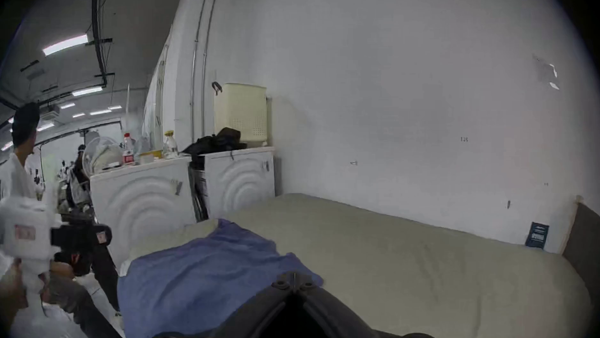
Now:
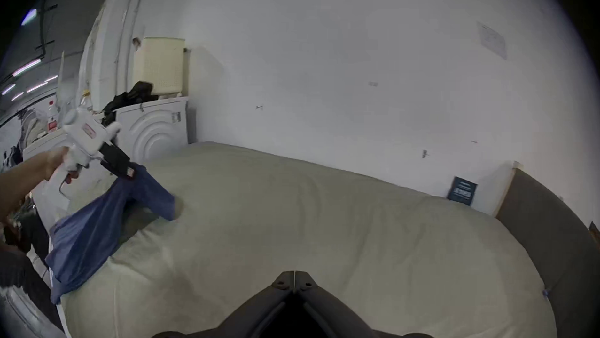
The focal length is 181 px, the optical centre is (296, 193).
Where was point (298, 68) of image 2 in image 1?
[392, 124]
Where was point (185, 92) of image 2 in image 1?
[270, 141]
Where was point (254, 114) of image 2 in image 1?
[348, 169]
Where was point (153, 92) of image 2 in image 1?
[241, 140]
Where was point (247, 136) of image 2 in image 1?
[340, 190]
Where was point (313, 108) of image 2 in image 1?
[410, 166]
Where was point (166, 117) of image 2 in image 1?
[255, 166]
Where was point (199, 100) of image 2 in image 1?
[285, 150]
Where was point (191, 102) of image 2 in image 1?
[277, 152]
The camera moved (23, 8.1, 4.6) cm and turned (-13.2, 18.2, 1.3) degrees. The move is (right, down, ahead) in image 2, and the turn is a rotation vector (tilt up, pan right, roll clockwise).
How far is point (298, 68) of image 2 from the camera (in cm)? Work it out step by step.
In image 1: (392, 124)
Lens distortion: too large to triangulate
Depth by eye: about 83.3 cm
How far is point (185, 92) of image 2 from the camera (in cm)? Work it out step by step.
In image 1: (270, 141)
Lens distortion: too large to triangulate
Depth by eye: about 117.2 cm
